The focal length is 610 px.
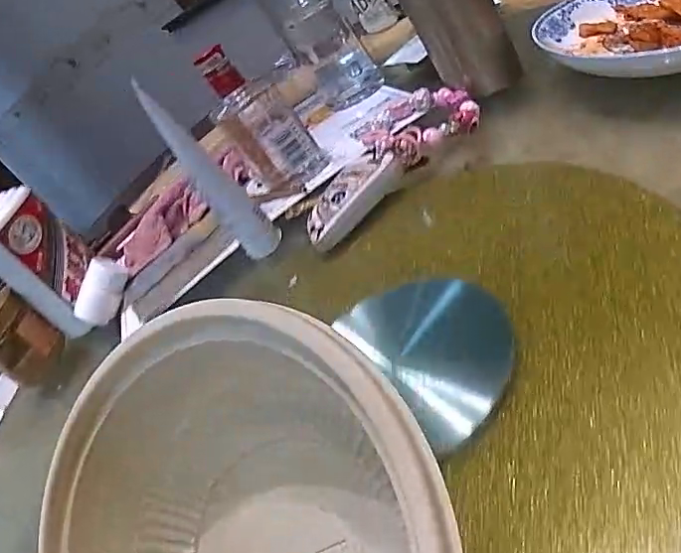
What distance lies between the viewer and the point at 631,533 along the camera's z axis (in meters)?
0.184

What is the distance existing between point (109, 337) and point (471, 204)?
370 mm

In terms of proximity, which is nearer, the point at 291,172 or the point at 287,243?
the point at 287,243

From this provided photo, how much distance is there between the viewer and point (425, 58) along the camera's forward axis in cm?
55.5

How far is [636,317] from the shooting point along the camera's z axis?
0.816ft

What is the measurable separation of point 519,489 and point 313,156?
347mm

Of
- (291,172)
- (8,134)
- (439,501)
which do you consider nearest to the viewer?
(439,501)

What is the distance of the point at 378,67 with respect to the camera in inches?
23.73

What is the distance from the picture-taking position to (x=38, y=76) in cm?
172.0

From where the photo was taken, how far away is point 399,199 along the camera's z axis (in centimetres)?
41.3

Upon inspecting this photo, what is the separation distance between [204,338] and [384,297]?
0.173 metres

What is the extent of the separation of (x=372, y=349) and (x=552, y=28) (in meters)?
0.328

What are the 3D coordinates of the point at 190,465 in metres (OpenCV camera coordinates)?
(-0.051, 0.060, 0.194)

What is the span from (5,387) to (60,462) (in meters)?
0.584

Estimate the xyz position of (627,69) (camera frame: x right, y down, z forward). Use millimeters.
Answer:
(181, -152, 367)

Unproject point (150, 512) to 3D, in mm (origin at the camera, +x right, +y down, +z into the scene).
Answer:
(-67, 76, 191)

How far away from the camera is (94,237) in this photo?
799 millimetres

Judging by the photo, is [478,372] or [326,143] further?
[326,143]

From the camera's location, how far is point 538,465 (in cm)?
22.3

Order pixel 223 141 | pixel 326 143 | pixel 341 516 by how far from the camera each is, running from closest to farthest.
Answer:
pixel 341 516, pixel 326 143, pixel 223 141

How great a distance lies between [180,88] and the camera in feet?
5.645

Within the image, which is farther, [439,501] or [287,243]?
[287,243]

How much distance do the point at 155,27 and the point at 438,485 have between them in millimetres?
1768
